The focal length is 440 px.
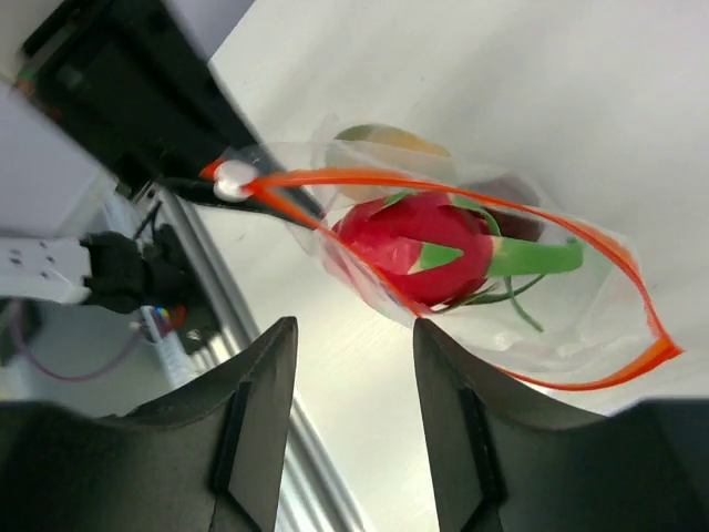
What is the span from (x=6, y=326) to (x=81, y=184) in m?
0.284

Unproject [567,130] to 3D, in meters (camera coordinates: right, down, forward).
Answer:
(0.200, -0.135, 0.412)

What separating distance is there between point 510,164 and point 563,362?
0.643 feet

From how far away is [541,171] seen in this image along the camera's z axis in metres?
0.417

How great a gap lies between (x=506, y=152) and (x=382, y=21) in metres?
0.243

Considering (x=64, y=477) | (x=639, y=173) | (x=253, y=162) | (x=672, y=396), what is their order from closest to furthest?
(x=64, y=477) < (x=253, y=162) < (x=672, y=396) < (x=639, y=173)

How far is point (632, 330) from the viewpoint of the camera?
361mm

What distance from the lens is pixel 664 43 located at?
1.275 ft

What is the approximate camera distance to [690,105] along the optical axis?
1.215ft

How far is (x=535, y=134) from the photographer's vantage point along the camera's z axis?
42.5 centimetres

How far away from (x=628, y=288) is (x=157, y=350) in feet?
1.877

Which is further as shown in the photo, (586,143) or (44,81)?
(586,143)

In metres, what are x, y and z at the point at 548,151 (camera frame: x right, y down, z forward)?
(0.184, -0.115, 0.417)

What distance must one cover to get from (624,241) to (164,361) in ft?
1.845

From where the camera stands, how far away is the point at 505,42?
456 mm

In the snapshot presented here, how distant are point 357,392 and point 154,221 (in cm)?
40.5

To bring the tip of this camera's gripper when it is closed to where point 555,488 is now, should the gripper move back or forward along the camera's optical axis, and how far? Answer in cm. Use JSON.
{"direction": "back", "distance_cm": 9.9}

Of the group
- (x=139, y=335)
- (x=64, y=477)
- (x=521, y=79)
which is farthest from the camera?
(x=139, y=335)

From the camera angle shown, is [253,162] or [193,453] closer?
[193,453]

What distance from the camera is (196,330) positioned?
0.570 m

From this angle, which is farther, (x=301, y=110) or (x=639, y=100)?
(x=301, y=110)

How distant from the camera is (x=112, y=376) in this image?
0.639 meters

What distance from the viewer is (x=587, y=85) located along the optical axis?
41.1 centimetres

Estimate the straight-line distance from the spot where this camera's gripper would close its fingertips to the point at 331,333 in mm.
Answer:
343

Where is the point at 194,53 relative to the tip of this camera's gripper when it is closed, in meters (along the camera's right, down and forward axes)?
(-0.067, -0.110, 0.030)

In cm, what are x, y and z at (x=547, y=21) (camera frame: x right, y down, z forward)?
(19.4, -25.5, 44.0)

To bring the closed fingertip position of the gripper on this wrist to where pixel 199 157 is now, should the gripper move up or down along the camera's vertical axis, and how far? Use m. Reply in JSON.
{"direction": "up", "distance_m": 0.071}
